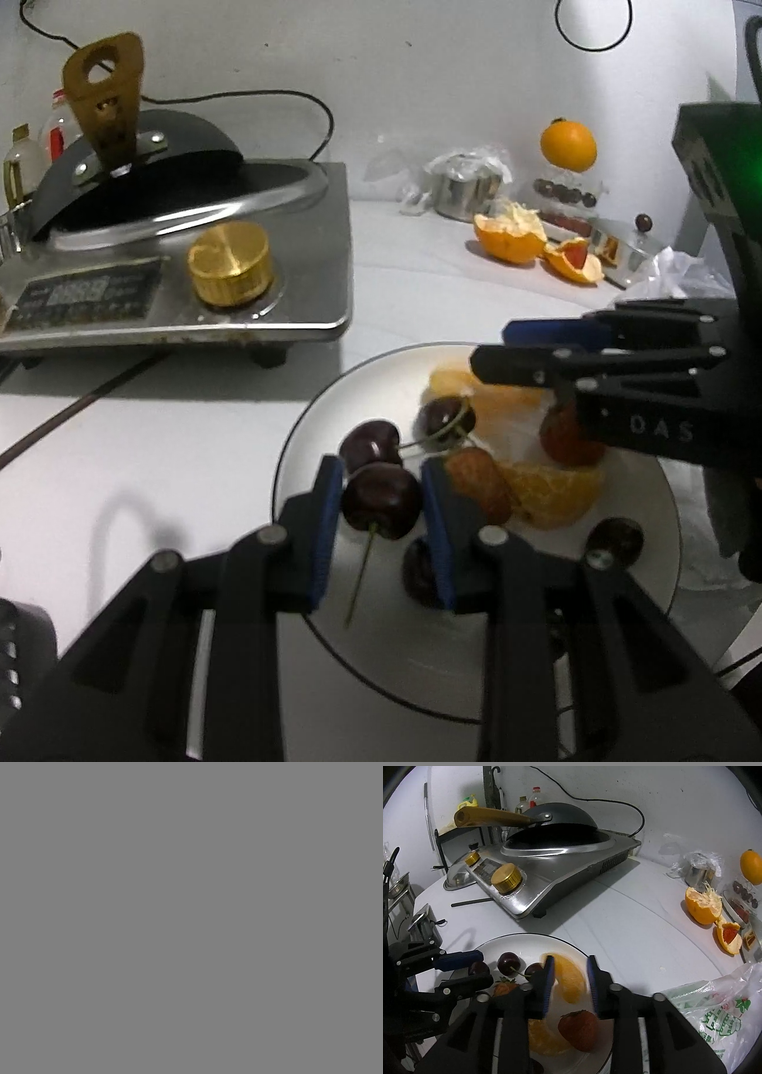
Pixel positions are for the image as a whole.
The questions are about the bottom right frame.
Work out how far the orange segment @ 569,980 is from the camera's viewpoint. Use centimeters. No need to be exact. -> 13 centimeters
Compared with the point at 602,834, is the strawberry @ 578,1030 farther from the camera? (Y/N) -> N
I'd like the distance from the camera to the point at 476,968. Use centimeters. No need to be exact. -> 12 centimeters
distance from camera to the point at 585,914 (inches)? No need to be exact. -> 9 inches
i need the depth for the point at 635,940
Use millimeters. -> 198 millimeters
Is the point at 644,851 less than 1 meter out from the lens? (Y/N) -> Y
